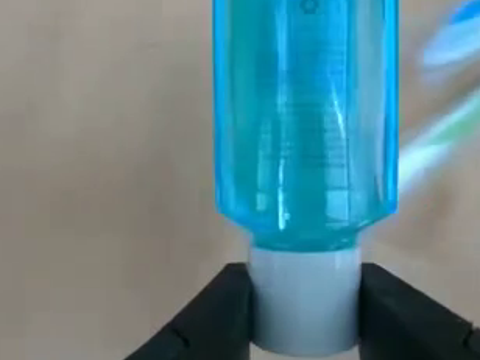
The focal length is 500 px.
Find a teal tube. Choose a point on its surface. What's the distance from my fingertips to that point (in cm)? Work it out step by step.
Where the fingertips would meet: at (300, 283), depth ≈ 10.9 cm
Teal tube: at (306, 70), depth ≈ 8.0 cm
Forward = object depth - fingertip depth = 8.0 - 10.9 = -2.9 cm
Right of the fingertips ≈ -0.2 cm
Down from the fingertips ≈ -3.9 cm
Total distance = sqrt(forward^2 + right^2 + down^2) = sqrt((-2.9)^2 + (-0.2)^2 + (-3.9)^2) = 4.9 cm
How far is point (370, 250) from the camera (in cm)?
16.8
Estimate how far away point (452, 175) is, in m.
0.177
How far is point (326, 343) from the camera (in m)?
0.088
